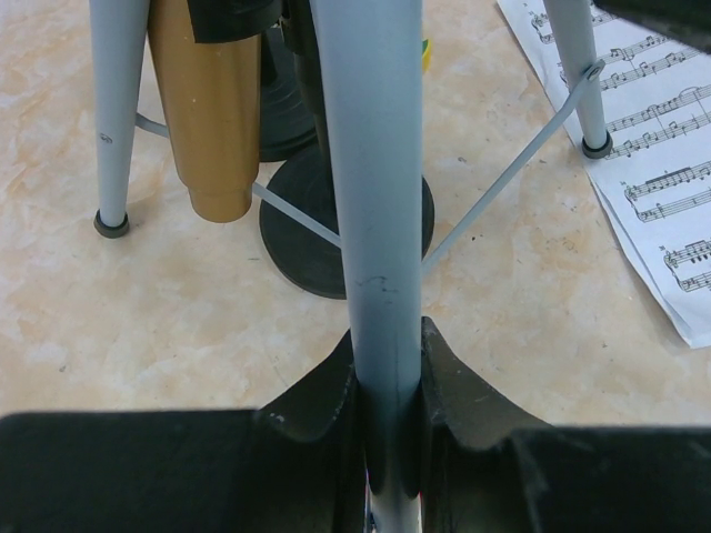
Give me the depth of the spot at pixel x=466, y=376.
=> 3.8 inches
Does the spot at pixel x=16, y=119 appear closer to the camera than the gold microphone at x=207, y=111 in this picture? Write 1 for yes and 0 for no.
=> 0
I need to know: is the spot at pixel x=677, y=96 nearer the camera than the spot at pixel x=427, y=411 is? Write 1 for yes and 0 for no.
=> 0
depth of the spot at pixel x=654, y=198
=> 12.0 inches
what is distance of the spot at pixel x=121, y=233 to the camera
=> 12.9 inches
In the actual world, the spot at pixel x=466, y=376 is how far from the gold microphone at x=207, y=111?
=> 4.9 inches
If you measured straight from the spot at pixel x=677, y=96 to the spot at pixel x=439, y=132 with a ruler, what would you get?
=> 6.8 inches
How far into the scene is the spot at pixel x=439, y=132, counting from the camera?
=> 13.5 inches
